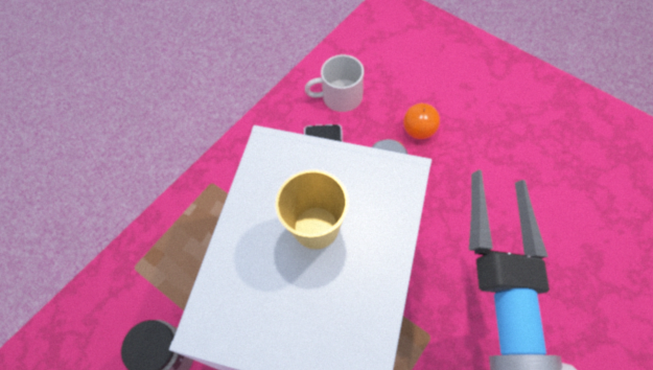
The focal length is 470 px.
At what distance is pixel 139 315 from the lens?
2.698ft

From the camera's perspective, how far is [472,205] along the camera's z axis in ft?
2.102

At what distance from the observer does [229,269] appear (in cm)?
58.7

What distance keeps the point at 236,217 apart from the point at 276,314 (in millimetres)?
137

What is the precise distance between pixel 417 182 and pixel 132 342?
478 mm

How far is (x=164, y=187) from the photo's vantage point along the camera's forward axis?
5.713 feet

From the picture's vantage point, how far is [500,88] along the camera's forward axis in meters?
1.003

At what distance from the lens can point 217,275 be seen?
0.584 metres

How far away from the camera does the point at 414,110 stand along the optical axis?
915 mm

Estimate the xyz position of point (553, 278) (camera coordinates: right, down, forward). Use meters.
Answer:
(0.388, 0.160, 0.820)

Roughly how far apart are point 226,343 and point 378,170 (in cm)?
29.0

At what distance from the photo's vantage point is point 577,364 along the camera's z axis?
75.8 cm

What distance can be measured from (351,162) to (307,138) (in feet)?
0.238

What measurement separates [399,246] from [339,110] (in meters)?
0.468

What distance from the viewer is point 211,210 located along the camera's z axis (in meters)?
0.906

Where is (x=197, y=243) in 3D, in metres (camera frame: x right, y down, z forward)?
(-0.239, 0.108, 0.878)

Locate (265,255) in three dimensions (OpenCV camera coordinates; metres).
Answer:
(-0.076, 0.088, 0.592)
